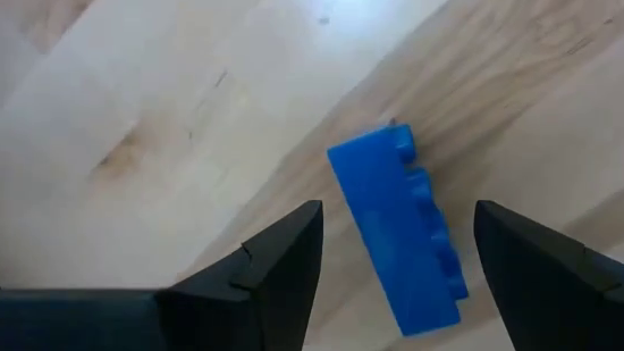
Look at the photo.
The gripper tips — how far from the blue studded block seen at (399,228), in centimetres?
Approximately 0.8 centimetres.
